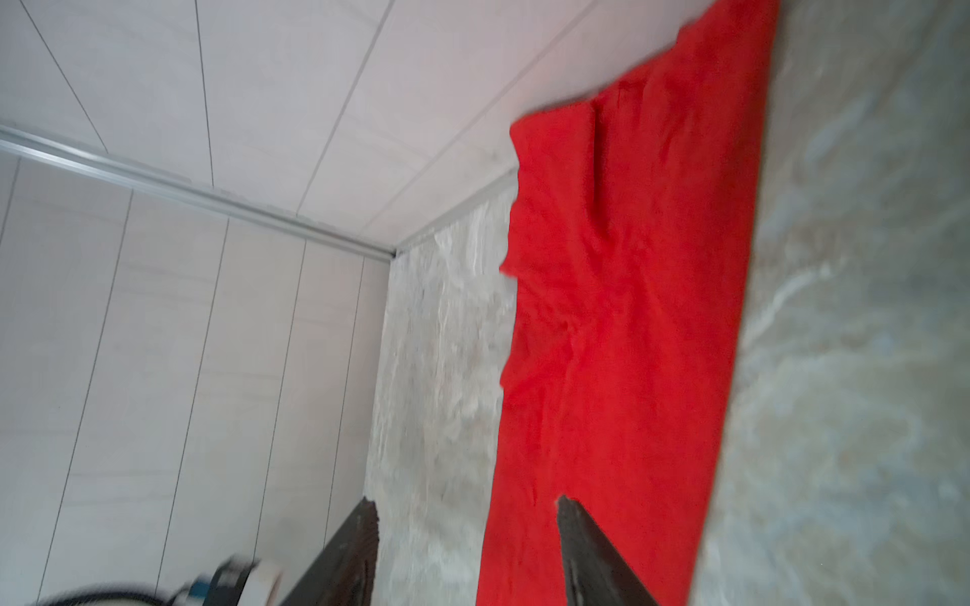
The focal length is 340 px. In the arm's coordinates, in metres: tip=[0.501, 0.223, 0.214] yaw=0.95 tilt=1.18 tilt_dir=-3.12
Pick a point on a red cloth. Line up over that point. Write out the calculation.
Red cloth: pixel (634, 207)
Going straight down, the gripper lands at: (741, 486)
Gap right in the picture ≈ -0.022 m
Gap up in the picture ≈ 0.194 m
Picture right, in the arm's axes = (cos(yaw), sin(yaw)) = (cos(0.95), sin(0.95)) = (0.582, 0.813)
Picture up, in the arm's axes = (-sin(yaw), cos(yaw)) = (-0.813, 0.582)
Move = gap right · picture right + gap up · picture up = -0.022 · (0.582, 0.813) + 0.194 · (-0.813, 0.582) = (-0.171, 0.095) m
Target = tip + move = (0.501, 0.223) + (-0.171, 0.095) = (0.330, 0.318) m
Distance to move = √((-0.171)² + 0.095²) = 0.196 m
Lined up before the move (within 0.02 m)? 0.196 ≥ 0.02, so no
